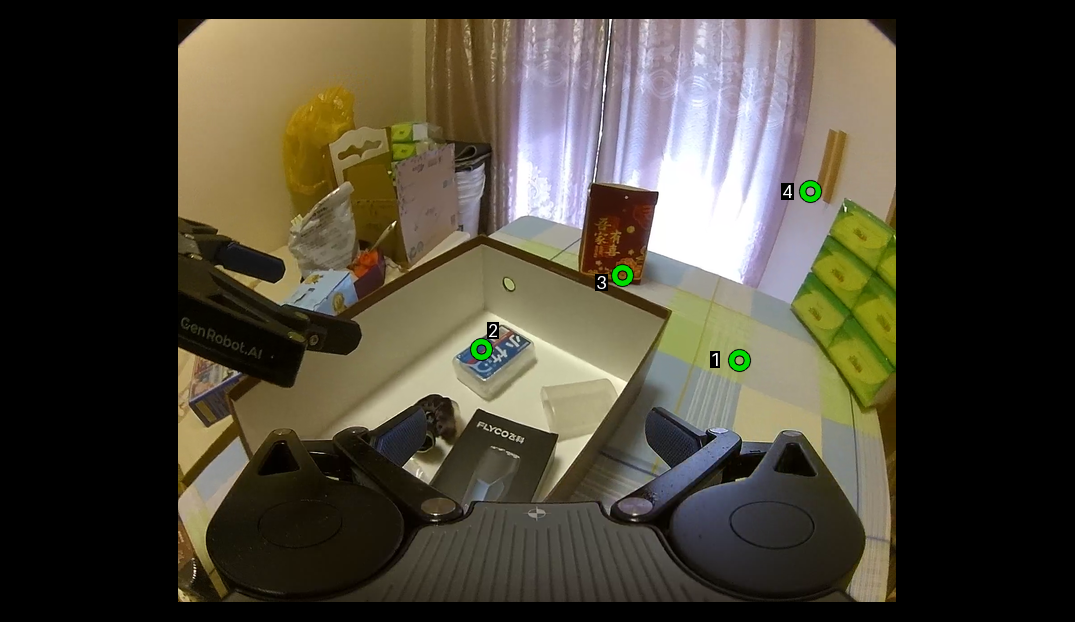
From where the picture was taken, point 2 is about 36.8 centimeters away.
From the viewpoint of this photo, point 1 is 41.5 centimeters away.
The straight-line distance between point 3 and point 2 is 27.7 centimeters.
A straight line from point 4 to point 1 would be 107.9 centimeters long.
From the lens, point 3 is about 52.7 centimeters away.
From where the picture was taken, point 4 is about 89.4 centimeters away.
